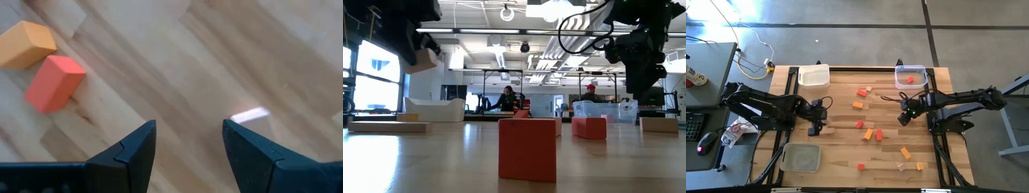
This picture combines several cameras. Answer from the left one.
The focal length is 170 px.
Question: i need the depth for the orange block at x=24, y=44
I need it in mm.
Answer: The depth is 185mm.

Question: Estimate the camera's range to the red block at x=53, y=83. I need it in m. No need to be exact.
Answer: It's 0.18m away.

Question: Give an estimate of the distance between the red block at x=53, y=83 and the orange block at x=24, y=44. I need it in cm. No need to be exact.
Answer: Around 5cm, point to point.

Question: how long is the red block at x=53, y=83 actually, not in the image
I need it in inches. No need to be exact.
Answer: Roughly 3in at its longest.

